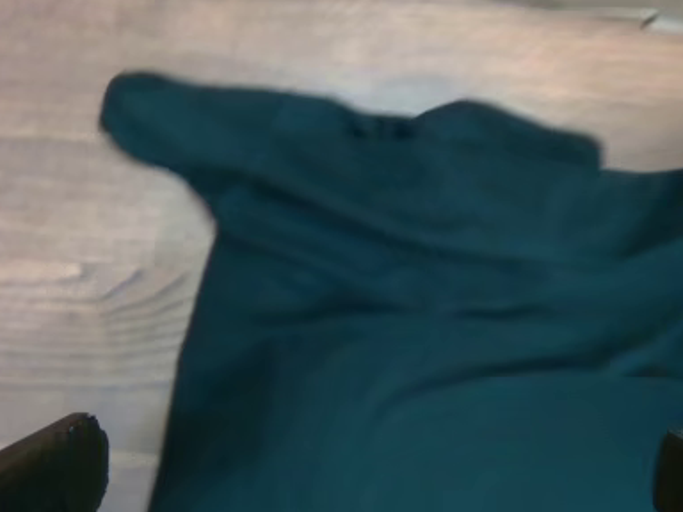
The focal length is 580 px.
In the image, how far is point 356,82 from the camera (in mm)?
452

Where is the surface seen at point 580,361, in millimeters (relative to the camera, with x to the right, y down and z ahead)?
(190, 84, 446)

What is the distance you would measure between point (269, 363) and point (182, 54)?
23.7 cm

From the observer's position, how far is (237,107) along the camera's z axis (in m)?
0.412

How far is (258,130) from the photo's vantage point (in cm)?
40.9

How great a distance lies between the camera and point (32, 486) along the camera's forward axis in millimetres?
80

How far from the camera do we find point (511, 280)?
0.445m

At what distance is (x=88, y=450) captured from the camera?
0.309 feet

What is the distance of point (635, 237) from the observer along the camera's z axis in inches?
17.44

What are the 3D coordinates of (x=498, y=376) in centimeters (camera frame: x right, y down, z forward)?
(12.2, 9.2, 43.8)

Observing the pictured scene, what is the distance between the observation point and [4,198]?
40.9 centimetres

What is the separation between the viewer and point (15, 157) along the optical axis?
413 mm

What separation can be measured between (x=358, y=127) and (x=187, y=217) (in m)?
0.141

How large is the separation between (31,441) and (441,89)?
429 mm

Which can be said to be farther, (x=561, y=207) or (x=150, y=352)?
(x=561, y=207)

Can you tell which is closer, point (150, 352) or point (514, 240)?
point (150, 352)

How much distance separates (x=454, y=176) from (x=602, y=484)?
0.881 feet

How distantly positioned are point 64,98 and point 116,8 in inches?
3.08

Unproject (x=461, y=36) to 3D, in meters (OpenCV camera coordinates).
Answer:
(0.100, -0.182, 0.468)

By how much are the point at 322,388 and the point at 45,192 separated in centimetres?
23.7
